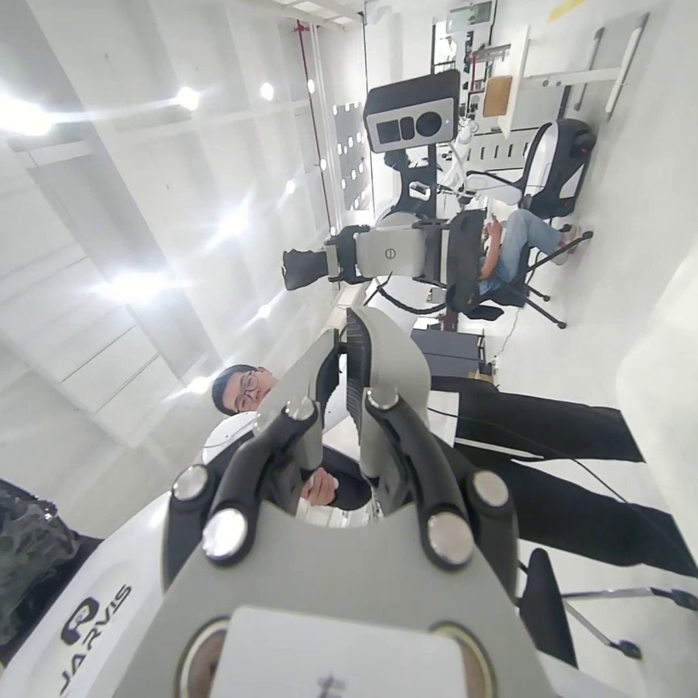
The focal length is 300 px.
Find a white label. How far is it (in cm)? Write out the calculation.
Location: (275, 653)
Edge pixels: (223, 652), (461, 652)
Apparent size = 461 - 223 = 238 px
Actual size ≈ 3.5 cm
Depth = focal length × actual size / apparent size = 300 × 3.5 / 238 = 4.4 cm
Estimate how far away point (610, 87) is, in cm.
189.1
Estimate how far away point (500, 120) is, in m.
2.252
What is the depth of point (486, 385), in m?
0.833
